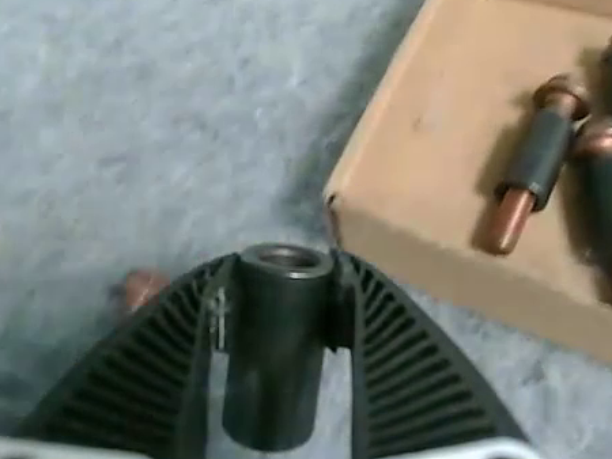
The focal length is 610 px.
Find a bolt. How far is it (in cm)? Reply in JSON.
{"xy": [562, 102], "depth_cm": 21.7}
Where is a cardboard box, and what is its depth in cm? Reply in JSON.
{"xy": [528, 0], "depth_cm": 26.8}
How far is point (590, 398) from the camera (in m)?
0.172
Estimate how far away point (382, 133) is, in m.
0.201
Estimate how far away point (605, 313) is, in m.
0.155
